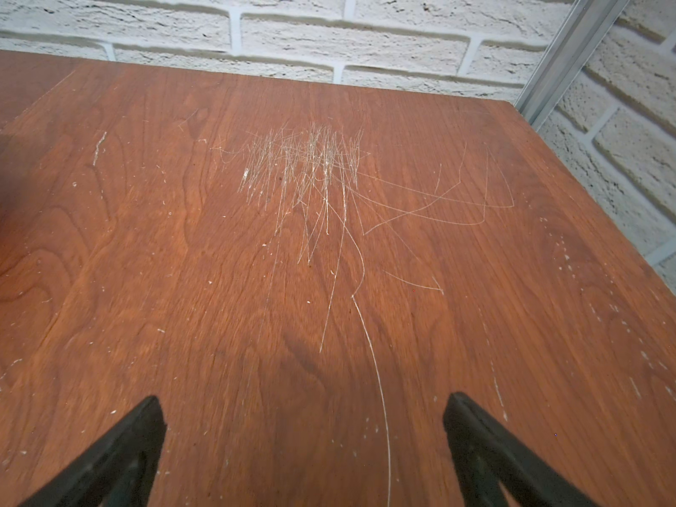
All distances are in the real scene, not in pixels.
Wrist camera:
distance the point at (x=124, y=340) to the point at (x=184, y=326):
3 centimetres
closest between the point at (x=568, y=431) and the point at (x=285, y=82):
the point at (x=568, y=431)
the point at (x=184, y=326) vs the point at (x=322, y=216) closest:
the point at (x=184, y=326)
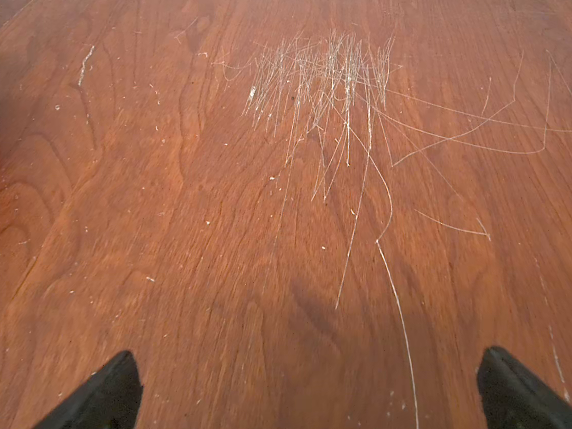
distance the point at (x=177, y=34) to the point at (x=255, y=234):
22 centimetres
closest between the point at (x=393, y=252) and the point at (x=277, y=65):
the point at (x=393, y=252)
the point at (x=255, y=234) vs the point at (x=177, y=34) closest:
the point at (x=255, y=234)
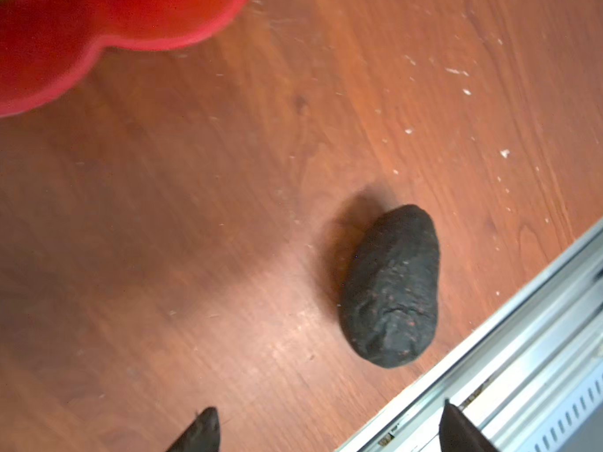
distance the point at (x=320, y=25) to the point at (x=166, y=266):
16 centimetres
closest between the point at (x=166, y=266) and the point at (x=553, y=324):
the point at (x=166, y=266)
the point at (x=320, y=25) vs the point at (x=483, y=401) closest:
the point at (x=320, y=25)
